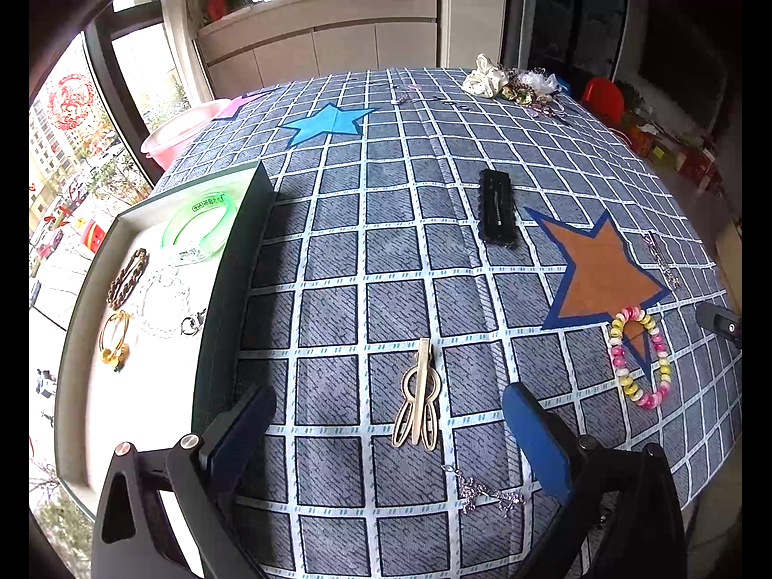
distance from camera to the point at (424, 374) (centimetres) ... 13.1
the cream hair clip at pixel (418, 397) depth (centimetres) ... 12.8
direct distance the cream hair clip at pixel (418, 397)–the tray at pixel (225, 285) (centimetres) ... 12.2
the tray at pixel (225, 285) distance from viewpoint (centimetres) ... 13.8
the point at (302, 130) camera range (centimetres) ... 27.2
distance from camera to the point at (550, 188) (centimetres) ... 20.5
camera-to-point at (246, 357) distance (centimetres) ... 14.3
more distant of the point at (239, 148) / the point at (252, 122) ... point at (252, 122)
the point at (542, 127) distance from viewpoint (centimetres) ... 27.4
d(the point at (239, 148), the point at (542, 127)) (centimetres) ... 40.0
